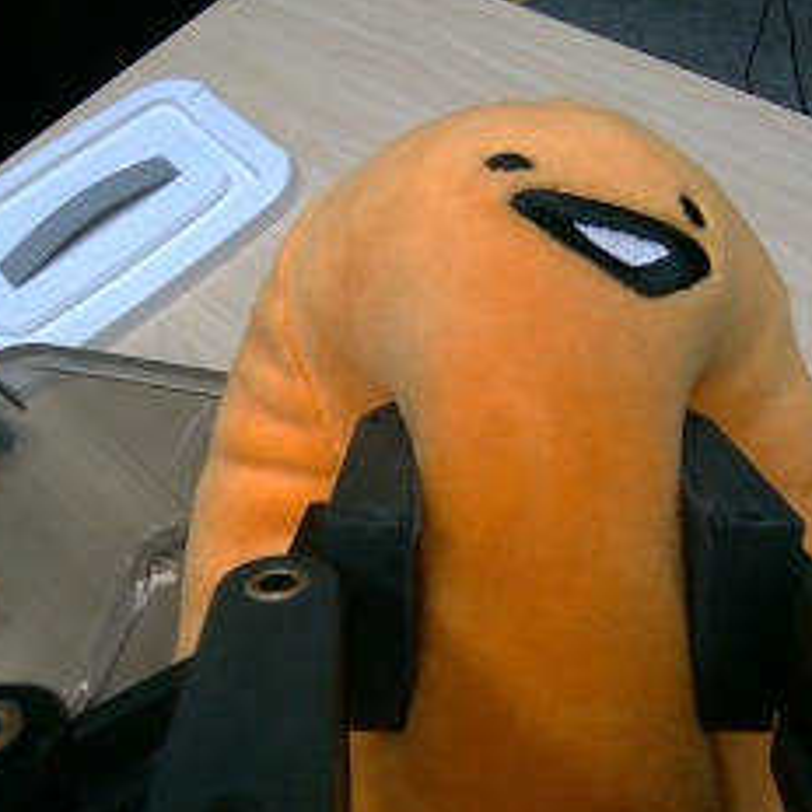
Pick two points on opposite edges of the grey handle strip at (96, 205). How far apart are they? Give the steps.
True size: about 12.2 cm
Edge pixels: (2, 272), (162, 159)
Size in the image = sqrt((162 - 2)^2 + (272 - 159)^2) = 196 px
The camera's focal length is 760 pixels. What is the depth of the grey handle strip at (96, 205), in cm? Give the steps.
Depth = focal length * true size / size in the image = 760 * 12.2 / 196 = 47.3 cm
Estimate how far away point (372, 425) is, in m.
0.094
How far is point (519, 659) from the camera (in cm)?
7.9
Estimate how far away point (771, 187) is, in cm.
44.4
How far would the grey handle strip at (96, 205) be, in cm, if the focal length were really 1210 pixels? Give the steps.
Depth = focal length * true size / size in the image = 1210 * 12.2 / 196 = 75.3 cm
